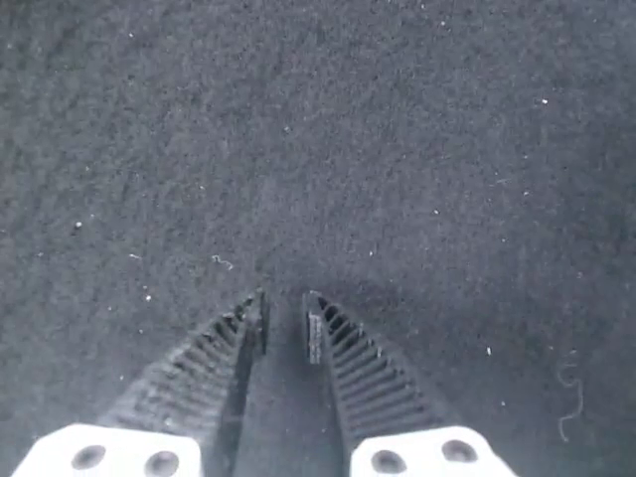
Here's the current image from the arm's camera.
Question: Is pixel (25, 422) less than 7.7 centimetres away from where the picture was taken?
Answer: No.

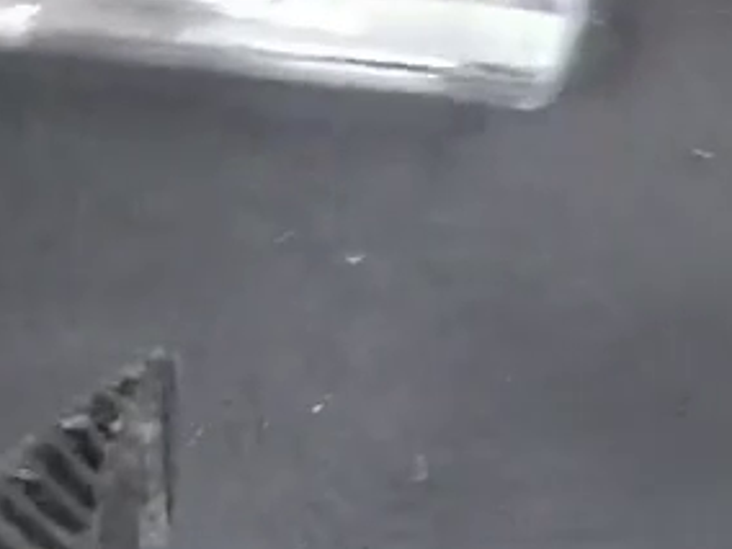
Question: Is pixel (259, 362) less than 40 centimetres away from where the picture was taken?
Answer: Yes.

